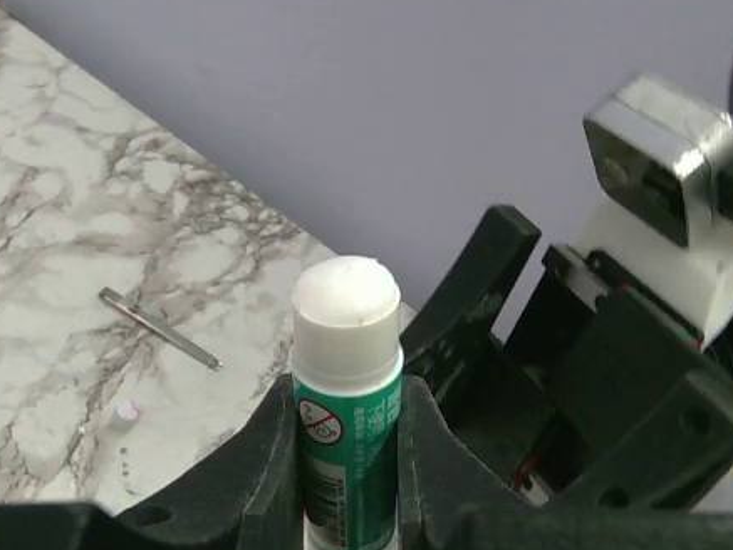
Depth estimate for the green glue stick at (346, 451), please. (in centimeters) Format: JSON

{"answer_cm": 11.4}

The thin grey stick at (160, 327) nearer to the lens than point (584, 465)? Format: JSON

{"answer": false}

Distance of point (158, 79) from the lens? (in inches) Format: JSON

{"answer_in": 32.5}

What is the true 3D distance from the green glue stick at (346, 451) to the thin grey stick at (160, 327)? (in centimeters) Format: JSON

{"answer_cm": 55.5}

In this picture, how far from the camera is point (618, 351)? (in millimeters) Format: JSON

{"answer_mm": 210}

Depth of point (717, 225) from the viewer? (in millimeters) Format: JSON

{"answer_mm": 200}

